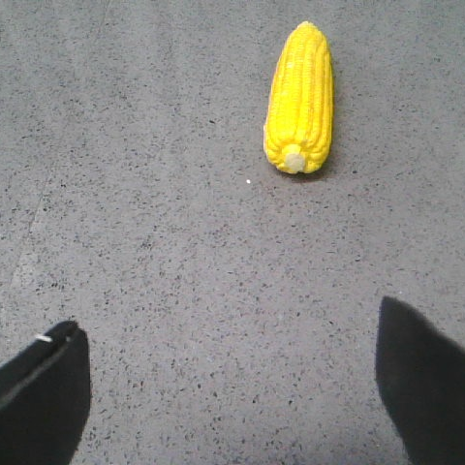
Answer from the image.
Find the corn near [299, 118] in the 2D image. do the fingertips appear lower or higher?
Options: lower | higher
lower
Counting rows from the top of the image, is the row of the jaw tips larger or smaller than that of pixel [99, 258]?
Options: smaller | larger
larger
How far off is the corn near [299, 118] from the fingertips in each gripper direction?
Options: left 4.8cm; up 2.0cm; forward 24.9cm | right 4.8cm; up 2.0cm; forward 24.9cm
right 4.8cm; up 2.0cm; forward 24.9cm
